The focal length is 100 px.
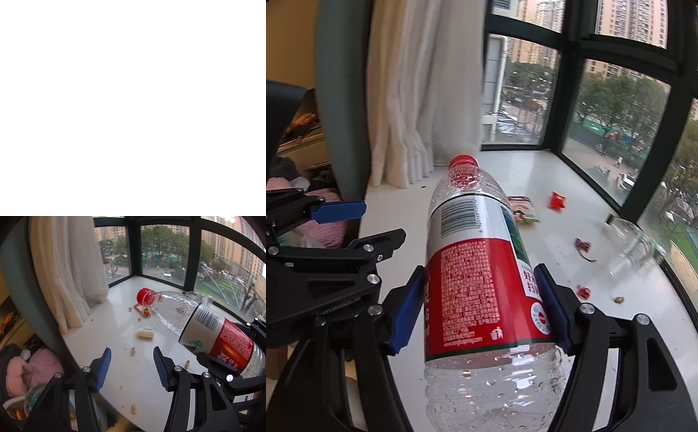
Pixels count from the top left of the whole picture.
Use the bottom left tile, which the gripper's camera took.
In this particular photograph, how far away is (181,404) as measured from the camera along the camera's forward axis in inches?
1.61

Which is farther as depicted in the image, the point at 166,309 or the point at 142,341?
the point at 142,341

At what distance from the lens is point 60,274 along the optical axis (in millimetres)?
299

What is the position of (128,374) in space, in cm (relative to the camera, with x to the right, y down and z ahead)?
(-1.3, 16.8, 30.9)

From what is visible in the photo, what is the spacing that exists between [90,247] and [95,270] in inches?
5.13

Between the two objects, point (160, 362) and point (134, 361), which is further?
point (134, 361)

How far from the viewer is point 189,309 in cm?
10.1

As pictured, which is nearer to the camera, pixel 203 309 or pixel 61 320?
pixel 203 309

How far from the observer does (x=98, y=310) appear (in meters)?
0.559

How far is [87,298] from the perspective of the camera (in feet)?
1.785

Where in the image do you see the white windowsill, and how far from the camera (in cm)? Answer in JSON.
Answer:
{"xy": [116, 332], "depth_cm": 44.0}

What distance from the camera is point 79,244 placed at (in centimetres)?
30.2

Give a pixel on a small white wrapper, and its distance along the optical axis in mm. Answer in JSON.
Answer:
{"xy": [145, 333], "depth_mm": 397}

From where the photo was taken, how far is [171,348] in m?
0.367

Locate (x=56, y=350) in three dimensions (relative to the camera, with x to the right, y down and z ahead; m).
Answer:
(-0.460, 0.161, 0.479)

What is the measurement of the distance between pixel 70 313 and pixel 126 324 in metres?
0.279

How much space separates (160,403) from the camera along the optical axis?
232 mm

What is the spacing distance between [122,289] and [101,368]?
0.688 metres

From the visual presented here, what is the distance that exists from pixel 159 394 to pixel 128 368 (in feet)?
0.449
